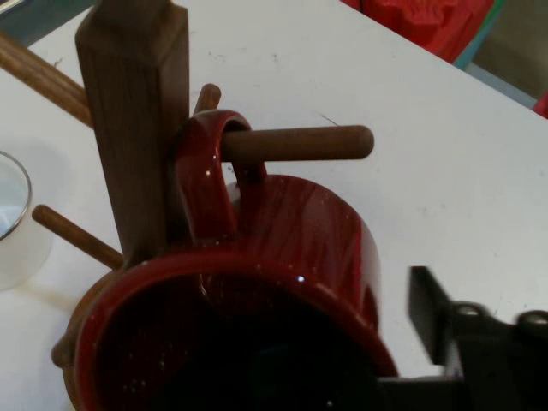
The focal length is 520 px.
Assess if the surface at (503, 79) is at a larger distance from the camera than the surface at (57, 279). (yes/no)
Yes
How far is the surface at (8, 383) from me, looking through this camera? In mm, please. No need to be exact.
381 mm
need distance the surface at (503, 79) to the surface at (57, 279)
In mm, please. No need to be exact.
1329 mm
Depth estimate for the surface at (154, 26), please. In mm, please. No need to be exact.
124 mm
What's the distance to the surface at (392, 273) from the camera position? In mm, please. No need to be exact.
461 mm
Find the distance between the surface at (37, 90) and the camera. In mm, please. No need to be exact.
156 mm
